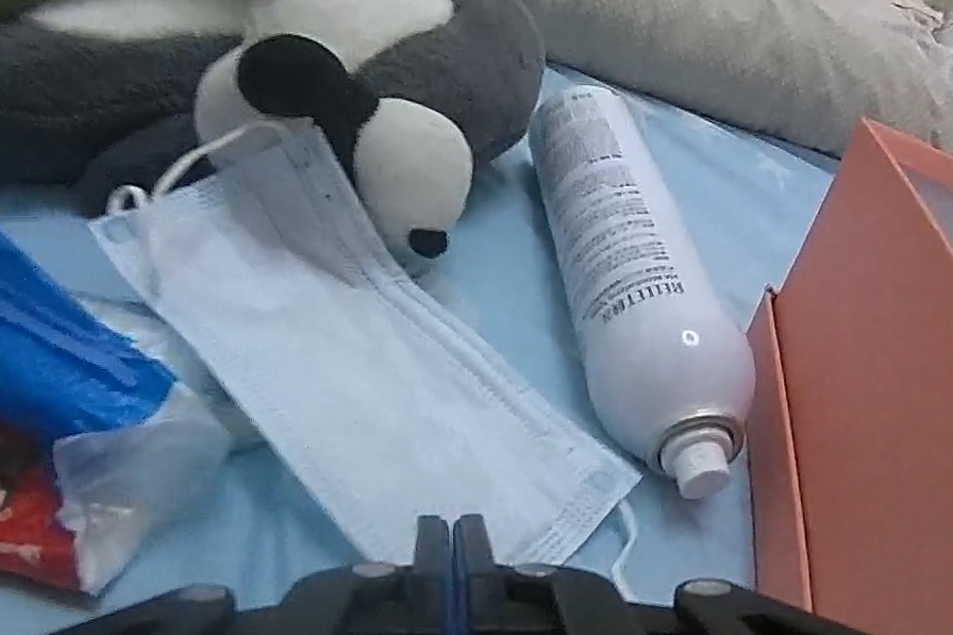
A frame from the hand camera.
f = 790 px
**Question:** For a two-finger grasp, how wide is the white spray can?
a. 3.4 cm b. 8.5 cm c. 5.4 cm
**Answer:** c.

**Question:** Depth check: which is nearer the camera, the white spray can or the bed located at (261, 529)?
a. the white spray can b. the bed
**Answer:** b.

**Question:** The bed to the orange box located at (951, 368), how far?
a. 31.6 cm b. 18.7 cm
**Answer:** b.

